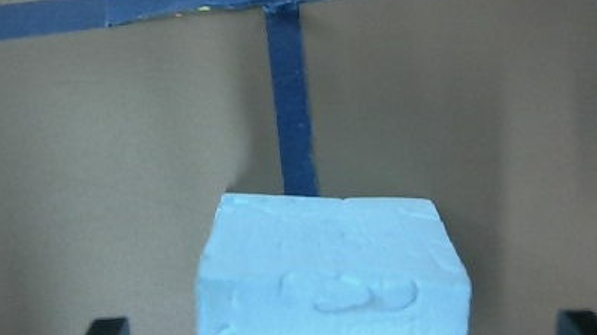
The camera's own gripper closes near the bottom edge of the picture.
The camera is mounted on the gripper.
- in-plane offset from the gripper axis to the block (inches): left: 0.1, up: 0.5
